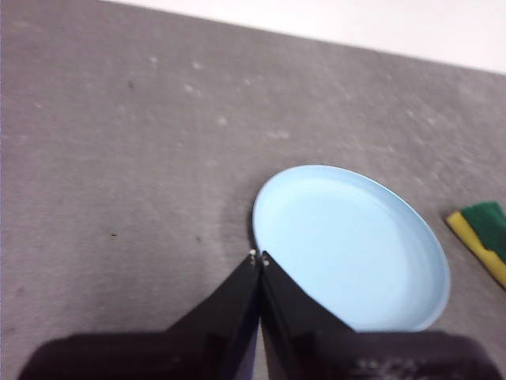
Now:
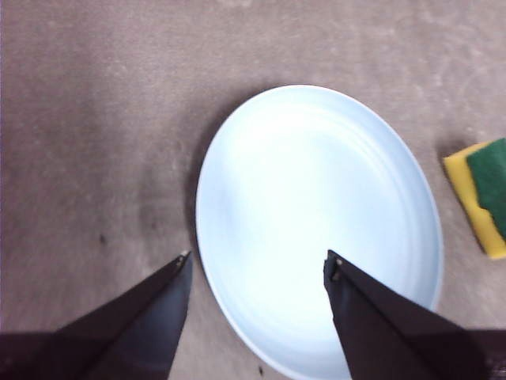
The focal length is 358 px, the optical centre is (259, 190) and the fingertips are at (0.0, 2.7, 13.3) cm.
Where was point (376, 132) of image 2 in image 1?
[381, 194]
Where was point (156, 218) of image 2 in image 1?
[230, 233]
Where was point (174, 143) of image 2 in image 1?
[241, 197]
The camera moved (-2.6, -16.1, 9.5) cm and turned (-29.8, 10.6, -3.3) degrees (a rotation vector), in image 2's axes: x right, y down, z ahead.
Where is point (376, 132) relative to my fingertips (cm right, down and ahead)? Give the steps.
Match in image 1: (381, 194)
Lens distortion: small
Without the rotation = (381, 194) rotated by (29.8, -10.6, 3.3) degrees = (326, 1)
Parallax in y = 1 - 132 = -131 px
Pixels from centre = 1 - 190 = -189 px
Depth = (focal length · move down - pixels from centre · move ahead) / parallax = (358 · (-16.1) - (-189) · 9.5) / (-131) = (-5763.8 - (-1795.5)) / (-131) = -3968.3 / (-131) = 30.3 cm
Right of the camera = (x - centre x) · depth / focal length = (376 - 259) · 30.3 / 358 = 9.9 cm
Down from the camera = (y - centre y) · depth / focal length = (132 - 190) · 30.3 / 358 = -4.9 cm
Offset = (right, down, depth) - fingertips = (9.9, -4.9, 30.3) - (0.0, 2.7, 13.3) = (9.9, -7.6, 17.0) cm
Between the fingers? no
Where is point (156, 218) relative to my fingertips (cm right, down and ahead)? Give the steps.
Match in image 1: (230, 233)
Lens distortion: small
Without the rotation = (230, 233) rotated by (29.8, -10.6, 3.3) degrees = (158, 32)
Parallax in y = 32 - 218 = -186 px
Pixels from centre = 32 - 190 = -158 px
Depth = (focal length · move down - pixels from centre · move ahead) / parallax = (358 · (-16.1) - (-158) · 9.5) / (-186) = (-5763.8 - (-1501)) / (-186) = -4262.8 / (-186) = 22.9 cm
Right of the camera = (x - centre x) · depth / focal length = (156 - 259) · 22.9 / 358 = -6.6 cm
Down from the camera = (y - centre y) · depth / focal length = (218 - 190) · 22.9 / 358 = 1.8 cm
Offset = (right, down, depth) - fingertips = (-6.6, 1.8, 22.9) - (0.0, 2.7, 13.3) = (-6.6, -0.9, 9.6) cm
Between the fingers? no
